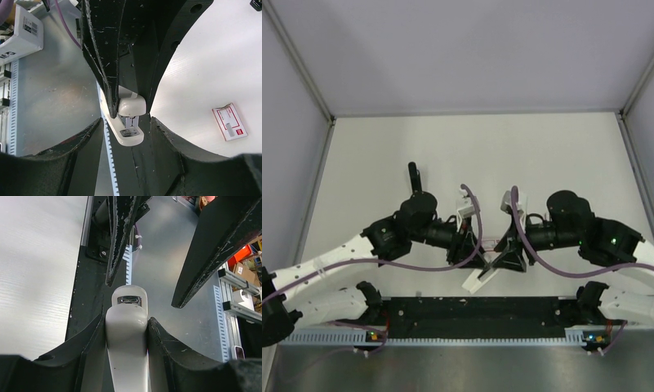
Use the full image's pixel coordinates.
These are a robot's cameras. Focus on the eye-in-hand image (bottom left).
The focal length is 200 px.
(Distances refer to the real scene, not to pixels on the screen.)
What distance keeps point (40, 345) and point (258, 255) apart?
3.235 meters

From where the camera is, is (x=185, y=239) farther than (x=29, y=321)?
Yes

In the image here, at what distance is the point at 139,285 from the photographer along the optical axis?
1.554 feet

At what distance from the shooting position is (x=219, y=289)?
2.298ft

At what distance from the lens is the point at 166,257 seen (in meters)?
0.571

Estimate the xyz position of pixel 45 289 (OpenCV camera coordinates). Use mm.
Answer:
(-147, -7, 335)

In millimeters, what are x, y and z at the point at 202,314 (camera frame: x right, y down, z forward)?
(211, 60, 596)

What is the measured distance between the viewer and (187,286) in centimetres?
12.6

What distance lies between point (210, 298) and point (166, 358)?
625 millimetres

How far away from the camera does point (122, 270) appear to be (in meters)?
0.451

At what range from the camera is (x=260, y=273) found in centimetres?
285.3

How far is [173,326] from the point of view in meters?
0.502

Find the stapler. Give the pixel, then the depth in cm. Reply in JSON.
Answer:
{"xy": [127, 366], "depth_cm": 13.9}

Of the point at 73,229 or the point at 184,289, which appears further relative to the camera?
the point at 73,229

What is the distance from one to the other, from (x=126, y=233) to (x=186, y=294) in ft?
0.176

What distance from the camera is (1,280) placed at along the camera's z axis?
0.297 metres

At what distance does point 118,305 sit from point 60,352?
0.198 ft

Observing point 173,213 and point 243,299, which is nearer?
point 173,213
